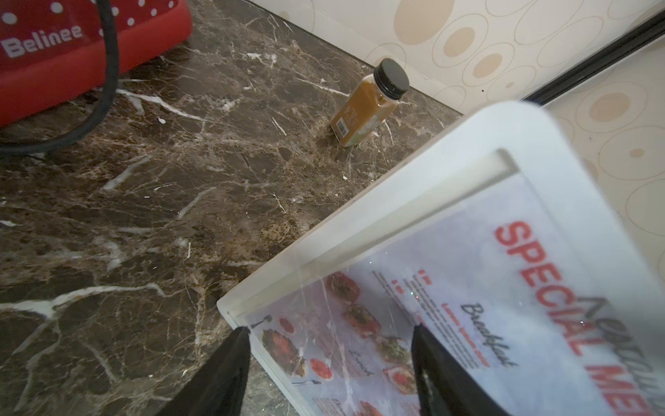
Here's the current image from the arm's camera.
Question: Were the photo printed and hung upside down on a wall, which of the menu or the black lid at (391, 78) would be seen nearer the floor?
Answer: The black lid.

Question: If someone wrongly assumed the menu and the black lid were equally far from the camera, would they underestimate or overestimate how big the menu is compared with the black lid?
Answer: Overestimate.

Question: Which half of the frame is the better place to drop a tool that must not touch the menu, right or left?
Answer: Left.

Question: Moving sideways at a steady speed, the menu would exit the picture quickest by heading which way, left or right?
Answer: Right.

